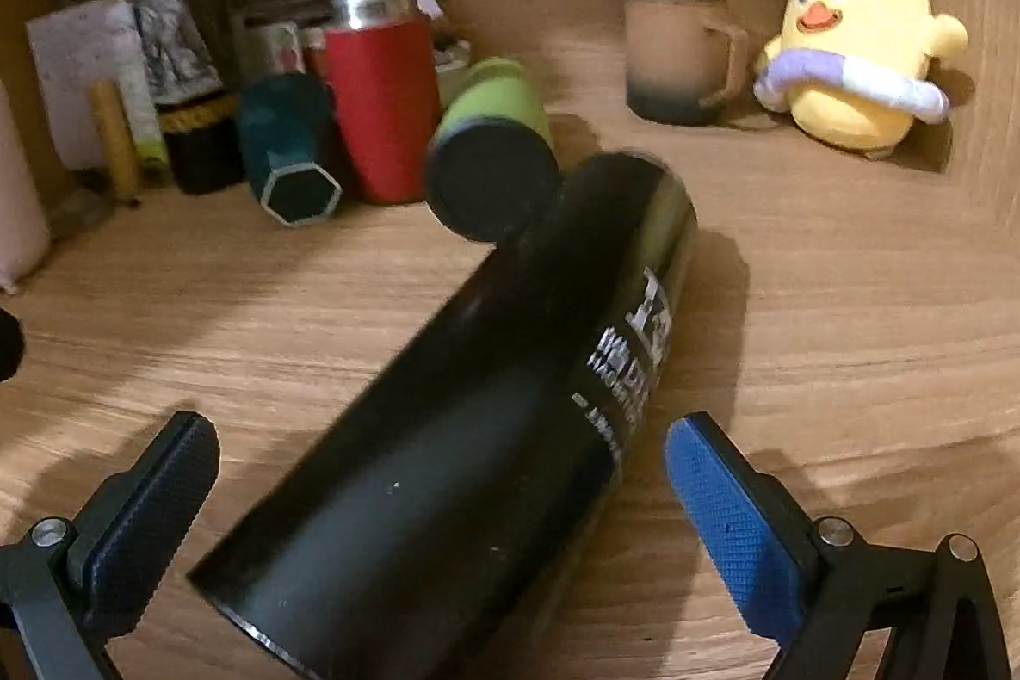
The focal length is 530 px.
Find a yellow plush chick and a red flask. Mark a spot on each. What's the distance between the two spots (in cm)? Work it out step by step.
Yellow plush chick: at (856, 42), depth ≈ 26.6 cm
Red flask: at (382, 94), depth ≈ 27.8 cm
Offset across the image ≈ 33.6 cm
Depth offset = 27.8 − 26.6 = 1.2 cm
Distance = √(offset across the image² + depth offset²) = √(33.6² + 1.2²) = 33.6 cm
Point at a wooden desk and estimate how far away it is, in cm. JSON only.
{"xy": [838, 300], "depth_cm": 19.2}
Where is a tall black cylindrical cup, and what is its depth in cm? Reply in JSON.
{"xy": [477, 438], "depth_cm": 9.7}
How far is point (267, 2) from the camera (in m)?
0.357
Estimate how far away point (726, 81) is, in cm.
33.7
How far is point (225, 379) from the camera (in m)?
0.198
